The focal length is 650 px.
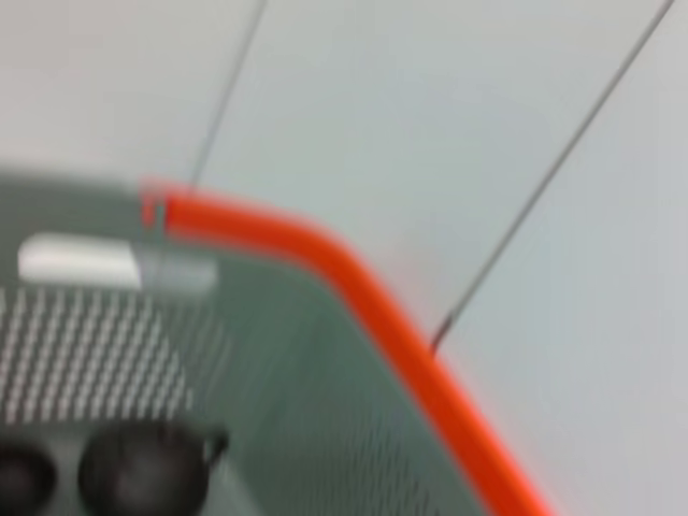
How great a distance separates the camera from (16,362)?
377mm

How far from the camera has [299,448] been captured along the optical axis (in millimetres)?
442

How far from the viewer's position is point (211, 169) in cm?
63.7

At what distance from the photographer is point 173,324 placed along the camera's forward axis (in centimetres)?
41.3

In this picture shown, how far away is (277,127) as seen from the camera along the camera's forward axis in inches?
21.91

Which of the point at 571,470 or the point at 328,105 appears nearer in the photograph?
the point at 571,470

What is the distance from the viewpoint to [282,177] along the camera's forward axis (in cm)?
54.3

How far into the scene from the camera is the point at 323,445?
42.4cm

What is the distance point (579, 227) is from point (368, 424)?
16.9 centimetres

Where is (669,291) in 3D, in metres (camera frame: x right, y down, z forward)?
(0.141, 0.013, 0.292)

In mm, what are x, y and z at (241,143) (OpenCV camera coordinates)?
(-101, -110, 603)

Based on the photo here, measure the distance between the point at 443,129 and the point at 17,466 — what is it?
331 millimetres

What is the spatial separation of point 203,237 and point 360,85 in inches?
6.82

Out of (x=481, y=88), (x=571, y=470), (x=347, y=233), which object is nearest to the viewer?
(x=571, y=470)

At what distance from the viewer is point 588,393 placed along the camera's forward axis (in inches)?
12.44

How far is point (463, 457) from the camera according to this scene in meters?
0.34

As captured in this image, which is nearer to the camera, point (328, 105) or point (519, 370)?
point (519, 370)

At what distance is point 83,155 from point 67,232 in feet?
1.02

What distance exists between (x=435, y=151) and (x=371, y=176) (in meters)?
0.06

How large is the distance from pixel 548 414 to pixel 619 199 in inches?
4.41

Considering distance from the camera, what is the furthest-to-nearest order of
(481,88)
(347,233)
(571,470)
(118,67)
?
(118,67) > (347,233) > (481,88) > (571,470)

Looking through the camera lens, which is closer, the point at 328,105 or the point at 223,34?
the point at 328,105

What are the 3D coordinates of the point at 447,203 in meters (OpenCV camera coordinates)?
(0.059, -0.036, 0.395)
